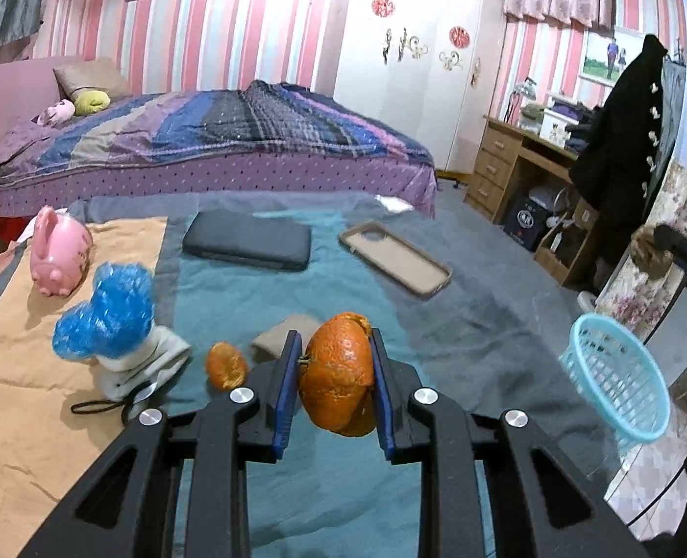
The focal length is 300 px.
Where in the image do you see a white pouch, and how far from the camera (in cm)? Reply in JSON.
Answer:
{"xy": [147, 365], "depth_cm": 19.0}

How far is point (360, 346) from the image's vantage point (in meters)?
0.101

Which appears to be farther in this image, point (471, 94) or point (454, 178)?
point (454, 178)

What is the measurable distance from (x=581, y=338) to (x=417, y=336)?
1.086 feet

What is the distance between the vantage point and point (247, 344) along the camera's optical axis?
25.1cm

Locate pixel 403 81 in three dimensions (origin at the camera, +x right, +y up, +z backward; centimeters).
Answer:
(49.1, 156.3, -200.5)

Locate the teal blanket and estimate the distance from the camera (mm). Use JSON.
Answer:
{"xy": [245, 297], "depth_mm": 296}

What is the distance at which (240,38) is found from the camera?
1.871 metres

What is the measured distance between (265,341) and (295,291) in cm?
11.0

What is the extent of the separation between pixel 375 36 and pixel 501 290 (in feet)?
6.476

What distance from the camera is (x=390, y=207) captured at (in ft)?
1.642

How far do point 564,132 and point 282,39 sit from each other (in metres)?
2.362

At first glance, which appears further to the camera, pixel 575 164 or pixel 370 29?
pixel 370 29

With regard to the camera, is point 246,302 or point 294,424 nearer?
point 294,424

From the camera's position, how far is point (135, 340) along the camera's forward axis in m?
0.168

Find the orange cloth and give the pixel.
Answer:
(5,395)

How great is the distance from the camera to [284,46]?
6.708 ft

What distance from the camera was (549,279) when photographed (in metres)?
1.515

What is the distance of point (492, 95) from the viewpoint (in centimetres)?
226.9

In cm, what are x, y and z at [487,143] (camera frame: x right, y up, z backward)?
(110.4, 101.3, -194.8)
